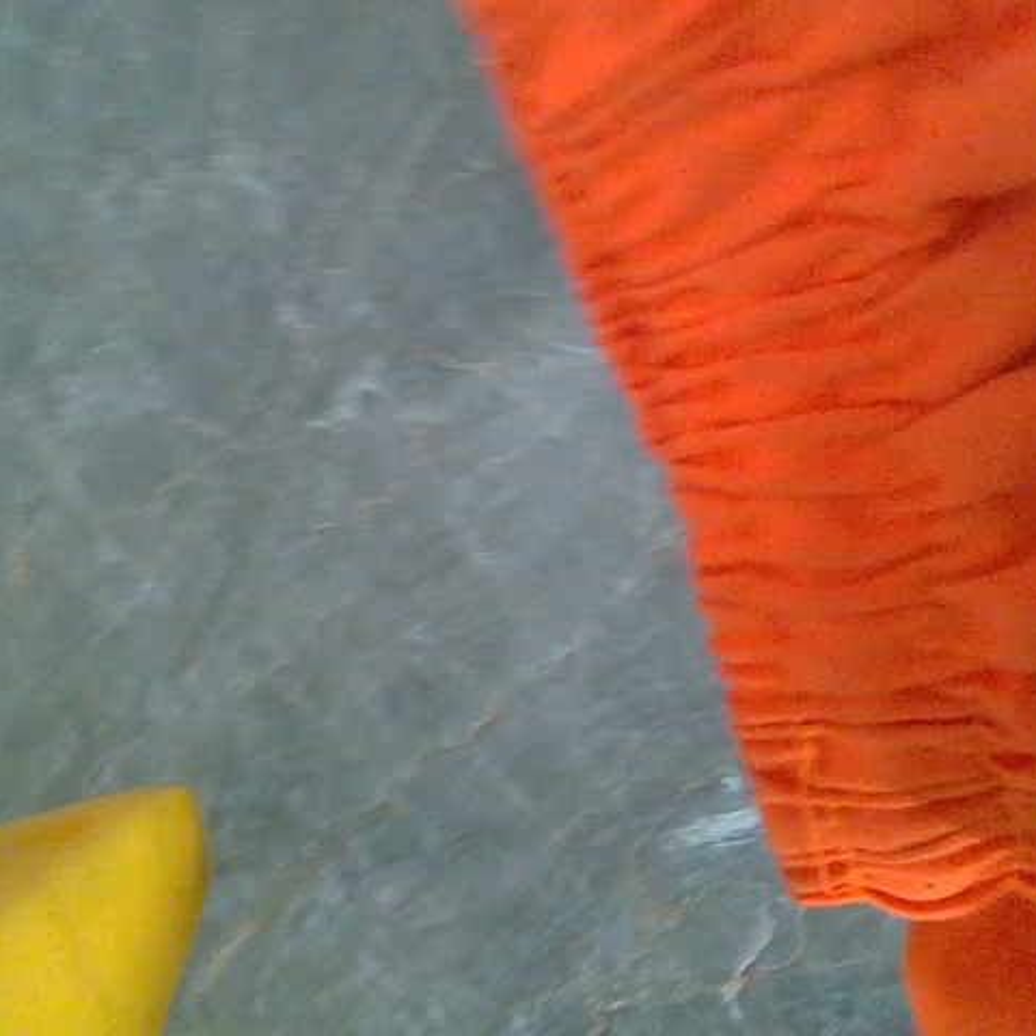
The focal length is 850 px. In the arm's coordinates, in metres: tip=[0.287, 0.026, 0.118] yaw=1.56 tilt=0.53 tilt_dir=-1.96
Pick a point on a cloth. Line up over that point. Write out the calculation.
Cloth: pixel (942, 279)
Spot straight below the gripper: (836, 589)
Gap right in the picture ~ 0.014 m
Gap up in the picture ~ 0.058 m
Picture right, in the arm's axes = (cos(yaw), sin(yaw)) = (cos(1.56), sin(1.56)) = (0.011, 1.000)
Picture up, in the arm's axes = (-sin(yaw), cos(yaw)) = (-1.000, 0.011)
Move = gap right * picture right + gap up * picture up = 0.014 * (0.011, 1.000) + 0.058 * (-1.000, 0.011) = (-0.058, 0.015) m
Goal = tip + move = (0.287, 0.026) + (-0.058, 0.015) = (0.229, 0.041) m
Distance to move = sqrt((-0.058)**2 + 0.015**2) = 0.060 m
Already lined up (within 0.02 m)? 0.060 >= 0.02, so no
